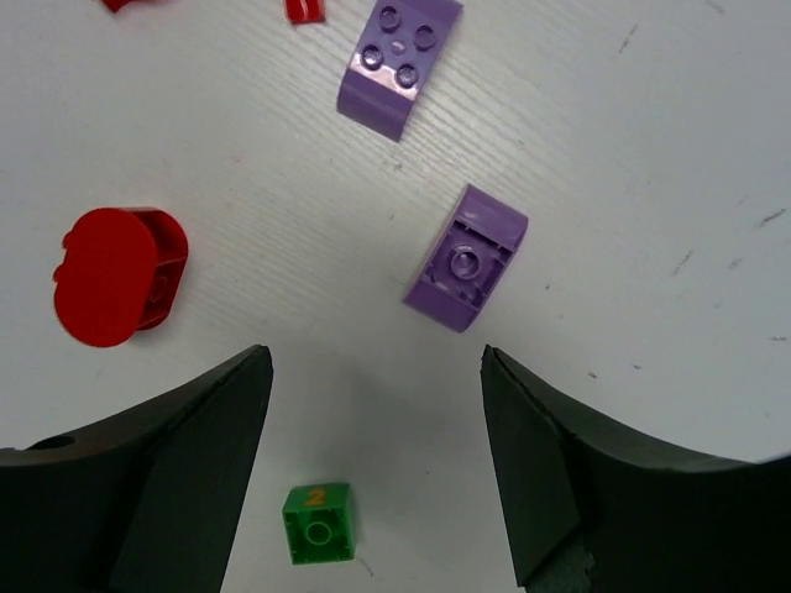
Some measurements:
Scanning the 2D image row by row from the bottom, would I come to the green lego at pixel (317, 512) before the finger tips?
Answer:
yes
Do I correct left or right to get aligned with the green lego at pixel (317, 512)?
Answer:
left
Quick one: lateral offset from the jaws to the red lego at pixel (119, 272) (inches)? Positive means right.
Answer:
-4.4
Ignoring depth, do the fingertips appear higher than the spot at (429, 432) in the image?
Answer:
yes
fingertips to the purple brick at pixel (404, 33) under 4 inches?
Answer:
no
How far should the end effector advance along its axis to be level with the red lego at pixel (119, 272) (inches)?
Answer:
2.3
